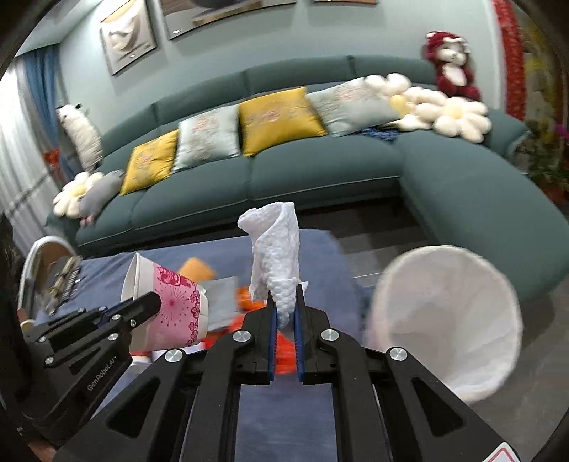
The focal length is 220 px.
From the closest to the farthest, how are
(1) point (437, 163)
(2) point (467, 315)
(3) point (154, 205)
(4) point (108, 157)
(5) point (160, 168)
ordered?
(2) point (467, 315) → (1) point (437, 163) → (3) point (154, 205) → (5) point (160, 168) → (4) point (108, 157)

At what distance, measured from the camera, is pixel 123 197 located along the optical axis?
1.148 metres

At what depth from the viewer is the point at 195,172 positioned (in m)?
1.088

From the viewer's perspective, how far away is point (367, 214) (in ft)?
3.884

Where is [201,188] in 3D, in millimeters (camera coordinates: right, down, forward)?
(-403, -241, 980)

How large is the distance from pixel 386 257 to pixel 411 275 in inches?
26.90

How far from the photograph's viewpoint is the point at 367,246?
3.380ft

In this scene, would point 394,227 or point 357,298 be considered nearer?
point 357,298

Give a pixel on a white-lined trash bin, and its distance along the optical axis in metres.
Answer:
[448, 320], 0.340 metres

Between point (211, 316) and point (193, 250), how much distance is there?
25.3 centimetres

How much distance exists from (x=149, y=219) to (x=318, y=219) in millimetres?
928

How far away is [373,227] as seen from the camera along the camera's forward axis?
1.111 m

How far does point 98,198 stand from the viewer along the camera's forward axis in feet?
3.503

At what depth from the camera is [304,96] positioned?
44.07 inches

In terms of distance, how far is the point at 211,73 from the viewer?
1196mm

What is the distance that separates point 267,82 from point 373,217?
1098mm

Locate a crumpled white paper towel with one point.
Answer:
(276,249)

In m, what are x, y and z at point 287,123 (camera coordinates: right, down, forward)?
(0.008, -0.616, 1.057)

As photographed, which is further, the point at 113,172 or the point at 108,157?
the point at 108,157
